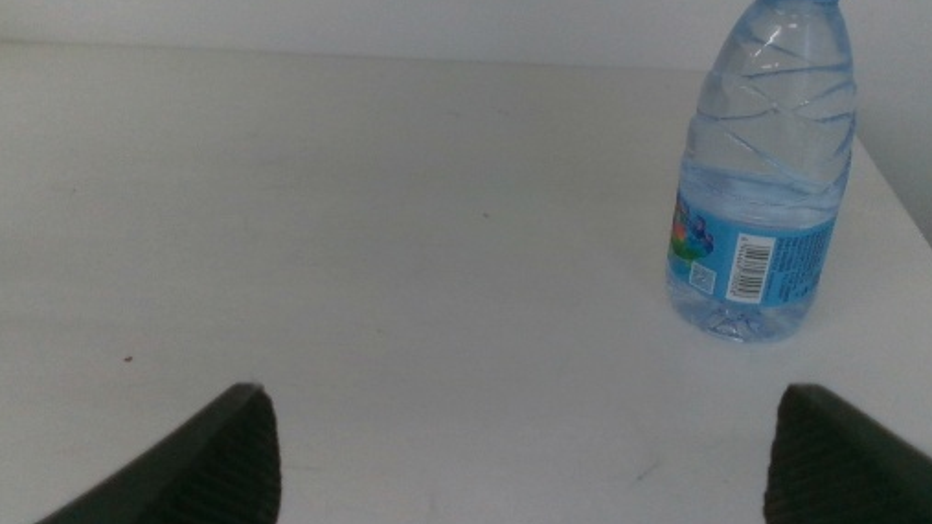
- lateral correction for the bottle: 10.1 centimeters right
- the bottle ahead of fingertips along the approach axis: 20.8 centimeters
